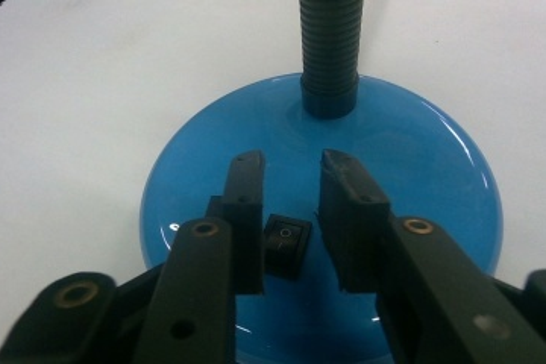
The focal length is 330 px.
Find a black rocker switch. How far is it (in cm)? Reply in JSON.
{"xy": [287, 231], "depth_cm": 10.9}
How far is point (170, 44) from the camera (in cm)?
24.7
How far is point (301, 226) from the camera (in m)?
0.110
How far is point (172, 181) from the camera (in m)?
0.131
